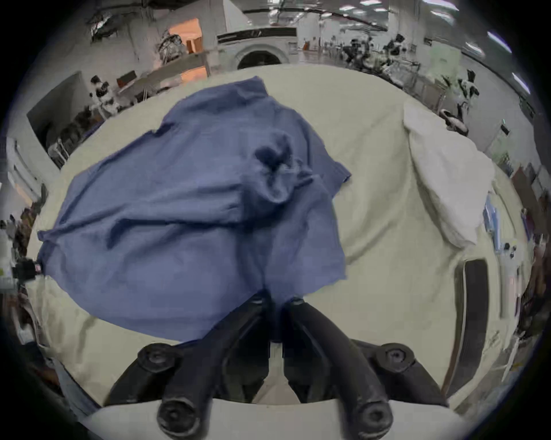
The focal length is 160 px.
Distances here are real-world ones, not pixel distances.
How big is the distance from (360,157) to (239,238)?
0.174 meters

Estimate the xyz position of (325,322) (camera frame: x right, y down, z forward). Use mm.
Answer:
(39, 81, 108)

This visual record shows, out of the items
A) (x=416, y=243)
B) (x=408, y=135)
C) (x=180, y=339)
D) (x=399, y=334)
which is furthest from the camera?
(x=408, y=135)

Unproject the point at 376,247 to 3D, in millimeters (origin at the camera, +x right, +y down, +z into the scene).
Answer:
(85, 24, 120)

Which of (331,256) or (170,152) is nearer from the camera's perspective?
(331,256)

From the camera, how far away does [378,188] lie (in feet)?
0.478

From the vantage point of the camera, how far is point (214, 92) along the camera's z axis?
0.262 m

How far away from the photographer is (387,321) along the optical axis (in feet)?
0.300

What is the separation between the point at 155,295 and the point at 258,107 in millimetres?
364

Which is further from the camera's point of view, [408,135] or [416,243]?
[408,135]

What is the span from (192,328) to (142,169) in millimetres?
294

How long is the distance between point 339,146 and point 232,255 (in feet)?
0.604

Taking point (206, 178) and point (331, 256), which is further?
point (206, 178)

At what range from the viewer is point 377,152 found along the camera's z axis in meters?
0.173

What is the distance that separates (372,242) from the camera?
0.402 feet

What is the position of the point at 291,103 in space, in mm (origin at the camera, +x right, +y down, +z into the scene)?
(28, -209, 244)

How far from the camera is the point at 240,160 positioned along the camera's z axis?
0.691 ft

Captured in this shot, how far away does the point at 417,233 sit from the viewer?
12.0cm

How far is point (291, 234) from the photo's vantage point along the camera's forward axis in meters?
0.177

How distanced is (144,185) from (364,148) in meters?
0.347

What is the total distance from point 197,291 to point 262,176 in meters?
0.158

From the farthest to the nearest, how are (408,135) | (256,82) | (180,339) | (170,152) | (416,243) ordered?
(256,82)
(170,152)
(408,135)
(180,339)
(416,243)

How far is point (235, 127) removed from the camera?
0.249 meters
